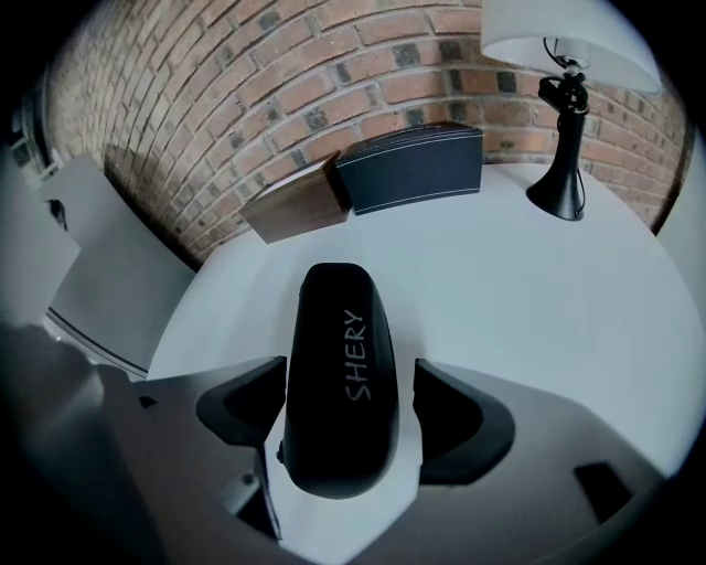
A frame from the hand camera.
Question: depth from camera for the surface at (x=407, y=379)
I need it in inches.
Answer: About 4.9in.

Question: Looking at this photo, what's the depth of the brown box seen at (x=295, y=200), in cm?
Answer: About 25.6cm.

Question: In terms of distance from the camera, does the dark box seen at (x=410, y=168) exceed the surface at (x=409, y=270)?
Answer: Yes.

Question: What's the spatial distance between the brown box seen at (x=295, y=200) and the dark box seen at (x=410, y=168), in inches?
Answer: About 7.4in.

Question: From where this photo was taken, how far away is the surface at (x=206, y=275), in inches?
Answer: About 16.8in.

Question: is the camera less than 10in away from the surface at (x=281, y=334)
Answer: Yes.

